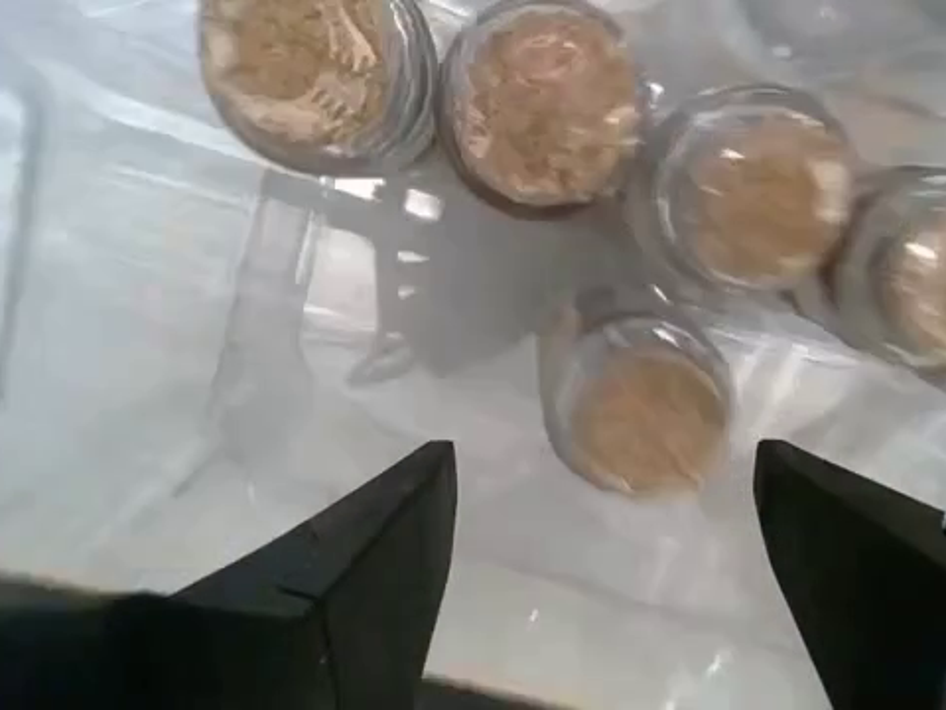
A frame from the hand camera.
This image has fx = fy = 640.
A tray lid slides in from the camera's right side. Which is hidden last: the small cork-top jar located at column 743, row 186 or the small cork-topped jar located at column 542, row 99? the small cork-topped jar
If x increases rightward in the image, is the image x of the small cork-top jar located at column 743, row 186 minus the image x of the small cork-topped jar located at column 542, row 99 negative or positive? positive
